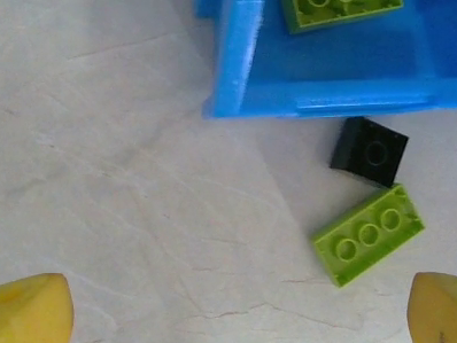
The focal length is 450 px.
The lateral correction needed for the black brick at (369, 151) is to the right.
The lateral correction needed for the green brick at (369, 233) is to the right.
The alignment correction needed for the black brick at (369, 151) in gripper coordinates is 7.4 centimetres right and 5.0 centimetres down.
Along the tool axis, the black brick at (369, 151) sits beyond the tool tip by 15.1 centimetres.
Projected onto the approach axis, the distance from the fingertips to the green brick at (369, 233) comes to 14.1 centimetres.
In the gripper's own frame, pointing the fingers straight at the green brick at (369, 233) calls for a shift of 7.8 centimetres right and 9.9 centimetres down.
